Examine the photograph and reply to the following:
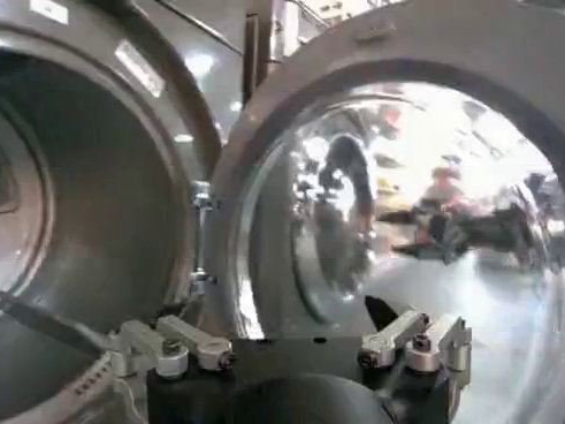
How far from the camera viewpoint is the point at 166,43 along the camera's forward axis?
0.481m

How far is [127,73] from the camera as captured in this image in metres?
0.459

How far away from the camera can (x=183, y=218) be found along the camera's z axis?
0.566 meters

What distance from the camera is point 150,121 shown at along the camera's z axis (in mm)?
498

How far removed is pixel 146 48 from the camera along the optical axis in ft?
1.562

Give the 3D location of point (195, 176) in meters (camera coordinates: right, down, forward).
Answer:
(-0.131, -0.052, 0.564)

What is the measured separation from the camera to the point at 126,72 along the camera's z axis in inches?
18.01

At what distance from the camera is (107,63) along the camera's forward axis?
437mm

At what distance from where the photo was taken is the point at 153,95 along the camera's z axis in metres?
0.494

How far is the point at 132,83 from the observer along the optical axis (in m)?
0.466

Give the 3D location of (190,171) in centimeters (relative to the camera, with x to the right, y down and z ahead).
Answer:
(-13.6, -6.0, 55.7)
